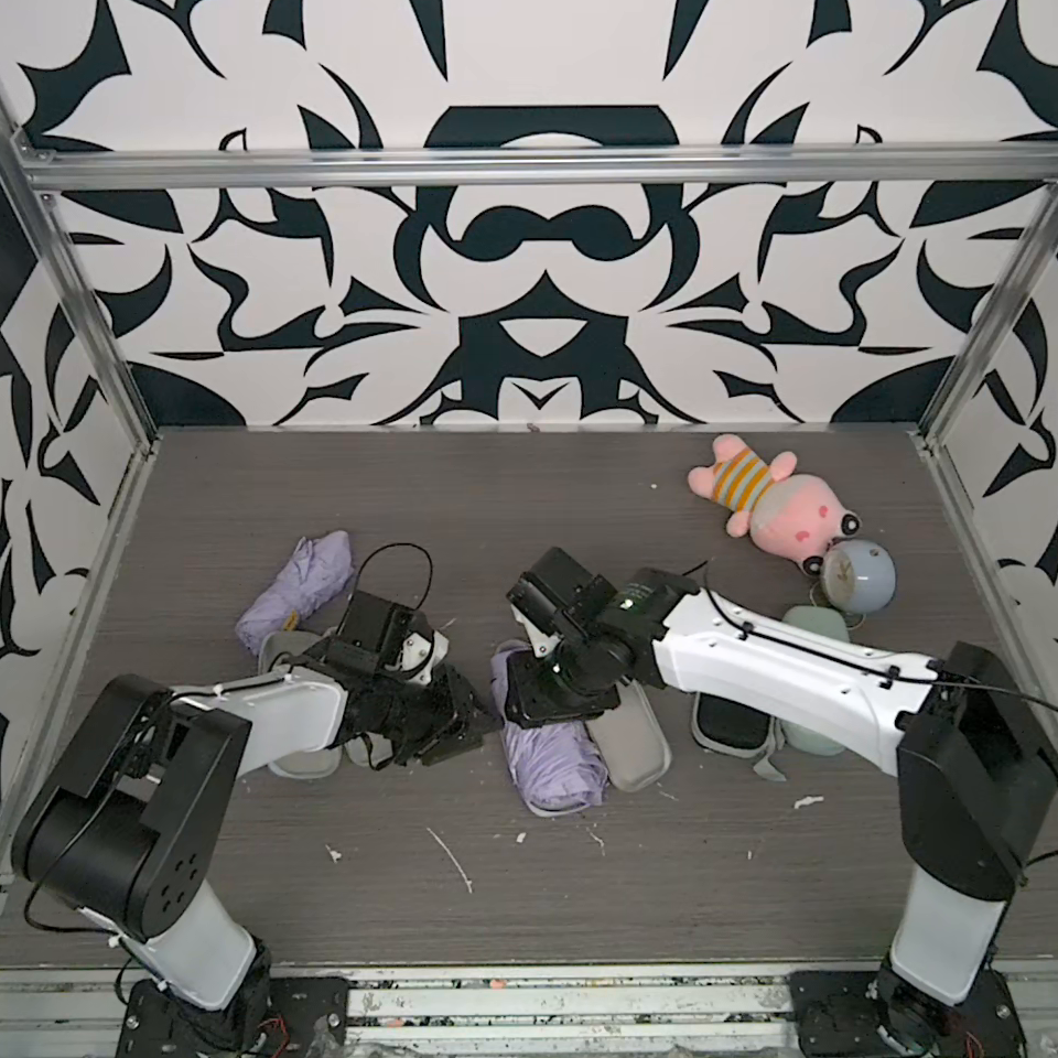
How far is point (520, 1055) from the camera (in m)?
0.74
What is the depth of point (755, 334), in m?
1.16
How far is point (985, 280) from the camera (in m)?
1.08
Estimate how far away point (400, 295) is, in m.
1.11
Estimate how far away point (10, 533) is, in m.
0.96
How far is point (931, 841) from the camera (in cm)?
49.3
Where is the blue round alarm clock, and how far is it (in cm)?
(859, 578), 97.4 cm
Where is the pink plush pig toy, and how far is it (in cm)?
(792, 516), 104.9 cm
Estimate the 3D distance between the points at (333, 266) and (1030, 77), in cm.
81.5
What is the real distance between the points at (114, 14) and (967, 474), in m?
1.21
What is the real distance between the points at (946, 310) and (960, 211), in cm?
15.7
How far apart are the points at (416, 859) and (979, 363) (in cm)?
98.3
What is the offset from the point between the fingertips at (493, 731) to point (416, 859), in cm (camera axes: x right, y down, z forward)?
-7.8, 11.7, -5.0
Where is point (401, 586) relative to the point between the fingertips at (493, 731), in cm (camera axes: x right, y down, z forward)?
-9.3, -16.0, -4.9
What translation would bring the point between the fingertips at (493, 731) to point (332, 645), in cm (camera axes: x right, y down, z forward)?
-14.6, -11.4, -13.6
